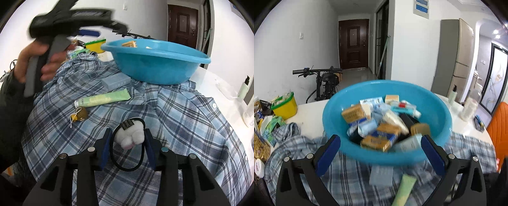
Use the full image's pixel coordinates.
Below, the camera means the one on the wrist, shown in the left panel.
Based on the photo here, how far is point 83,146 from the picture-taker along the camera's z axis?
13.6cm

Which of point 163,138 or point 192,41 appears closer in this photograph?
point 163,138

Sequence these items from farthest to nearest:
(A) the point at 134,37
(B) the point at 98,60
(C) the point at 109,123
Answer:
(A) the point at 134,37 > (B) the point at 98,60 > (C) the point at 109,123

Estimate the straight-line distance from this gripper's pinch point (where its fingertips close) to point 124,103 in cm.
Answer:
7.4

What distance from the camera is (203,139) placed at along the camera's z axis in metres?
0.12

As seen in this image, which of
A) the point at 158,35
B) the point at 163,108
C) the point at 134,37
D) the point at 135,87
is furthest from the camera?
the point at 158,35

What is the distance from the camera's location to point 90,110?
0.633 ft

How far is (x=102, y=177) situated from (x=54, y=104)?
8.81 inches

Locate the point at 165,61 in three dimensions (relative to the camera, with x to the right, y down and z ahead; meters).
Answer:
(0.074, -0.084, 0.161)

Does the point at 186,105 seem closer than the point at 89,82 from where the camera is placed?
Yes

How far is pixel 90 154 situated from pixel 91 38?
1.08 meters

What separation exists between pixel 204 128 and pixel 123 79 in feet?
0.70

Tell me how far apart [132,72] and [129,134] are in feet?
0.55

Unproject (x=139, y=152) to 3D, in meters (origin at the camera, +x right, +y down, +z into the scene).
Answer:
(0.018, 0.063, 0.123)

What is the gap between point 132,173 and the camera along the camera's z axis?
100mm

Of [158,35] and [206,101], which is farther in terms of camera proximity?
[158,35]

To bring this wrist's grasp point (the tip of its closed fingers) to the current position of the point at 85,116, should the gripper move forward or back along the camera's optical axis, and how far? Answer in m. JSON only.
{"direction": "forward", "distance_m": 0.044}

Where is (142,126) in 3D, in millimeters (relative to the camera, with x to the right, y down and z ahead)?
(19, 24, 109)

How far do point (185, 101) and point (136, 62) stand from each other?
0.441 ft

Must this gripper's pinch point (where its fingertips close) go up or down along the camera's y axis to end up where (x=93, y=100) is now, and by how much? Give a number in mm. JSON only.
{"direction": "up", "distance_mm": 48}

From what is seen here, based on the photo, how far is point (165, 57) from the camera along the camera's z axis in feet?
0.50

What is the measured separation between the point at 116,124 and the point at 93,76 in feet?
0.71

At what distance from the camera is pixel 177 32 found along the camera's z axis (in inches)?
99.77

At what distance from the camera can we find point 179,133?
0.468ft

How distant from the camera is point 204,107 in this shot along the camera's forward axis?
176mm

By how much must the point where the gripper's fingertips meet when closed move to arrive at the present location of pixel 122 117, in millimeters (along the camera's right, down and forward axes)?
(-7, -19, 26)

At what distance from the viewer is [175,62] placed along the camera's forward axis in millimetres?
158
